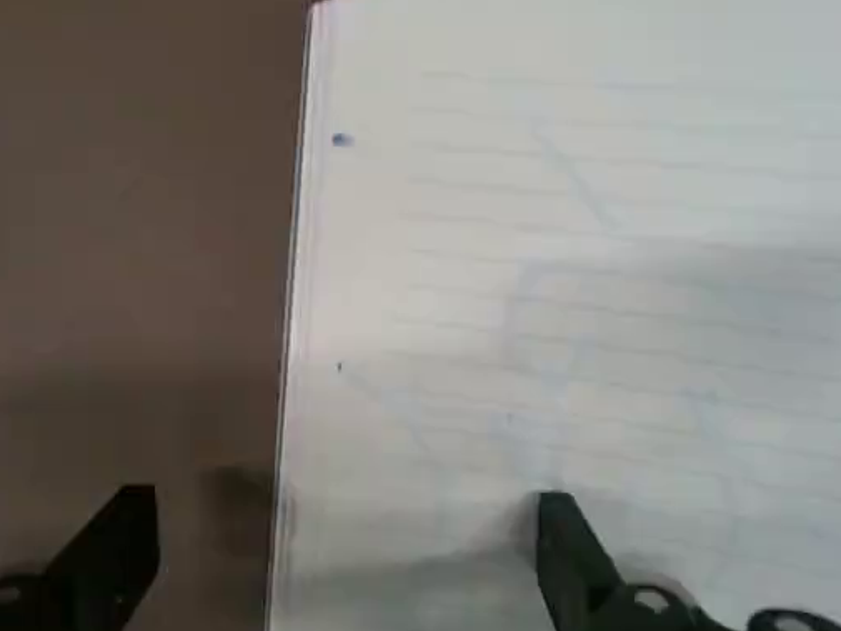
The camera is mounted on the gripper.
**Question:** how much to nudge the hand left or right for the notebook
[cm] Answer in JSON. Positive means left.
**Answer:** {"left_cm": -5.7}

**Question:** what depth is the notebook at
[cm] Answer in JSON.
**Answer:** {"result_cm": 14.2}

